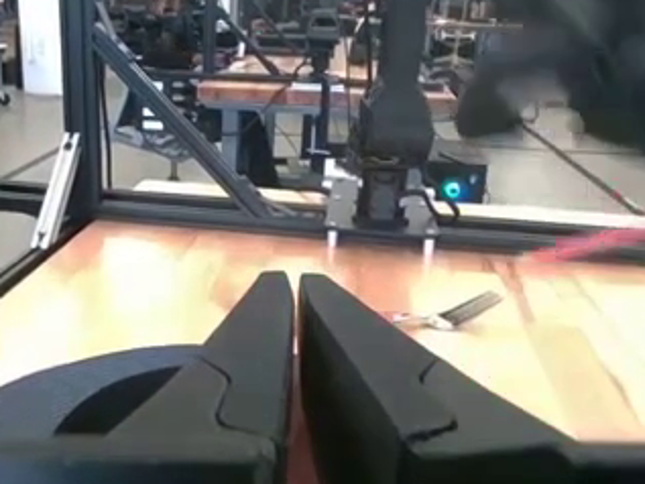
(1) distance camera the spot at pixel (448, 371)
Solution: Around 76 millimeters
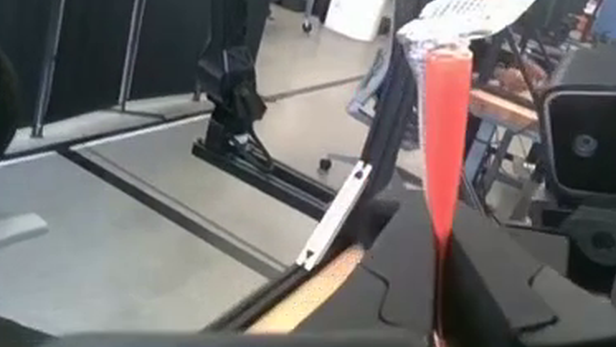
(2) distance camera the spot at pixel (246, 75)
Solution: Around 880 millimeters
